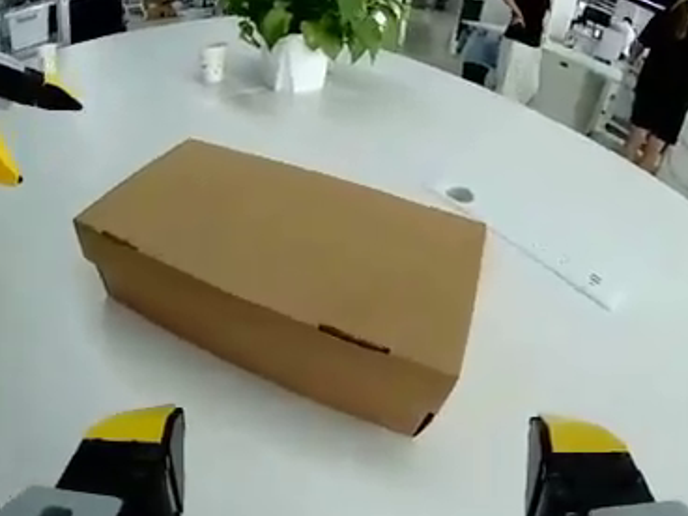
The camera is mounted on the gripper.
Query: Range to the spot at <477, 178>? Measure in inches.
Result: Roughly 22.3 in from the viewpoint.
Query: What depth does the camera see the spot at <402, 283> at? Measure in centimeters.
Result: Around 24.7 cm.
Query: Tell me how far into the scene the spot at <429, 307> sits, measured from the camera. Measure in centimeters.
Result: I'd estimate 23.3 cm.
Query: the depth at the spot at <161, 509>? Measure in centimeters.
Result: It's about 6.7 cm away.
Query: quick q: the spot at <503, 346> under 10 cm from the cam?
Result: Nope
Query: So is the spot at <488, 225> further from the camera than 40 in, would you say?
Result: Nope
